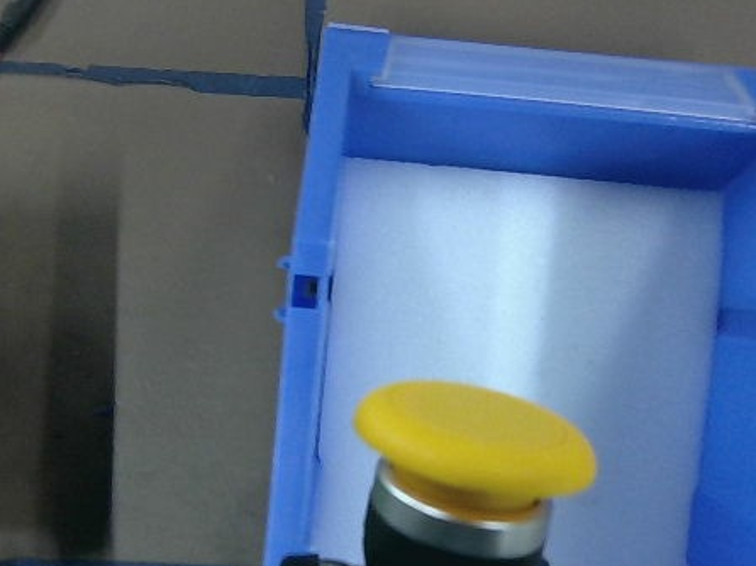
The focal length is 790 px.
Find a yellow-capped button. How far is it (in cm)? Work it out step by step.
Location: (477, 451)
Edge pixels: (355, 423), (590, 482)
Size in pixels = √((590 − 355)² + (482 − 423)²) = 242 px
Real size ≈ 4.4 cm
Depth = focal length × real size ÷ size in pixels = 790 × 4.4 ÷ 242 = 14.4 cm
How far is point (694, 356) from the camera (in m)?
0.357
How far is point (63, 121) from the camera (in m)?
0.375
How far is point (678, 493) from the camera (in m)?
0.361
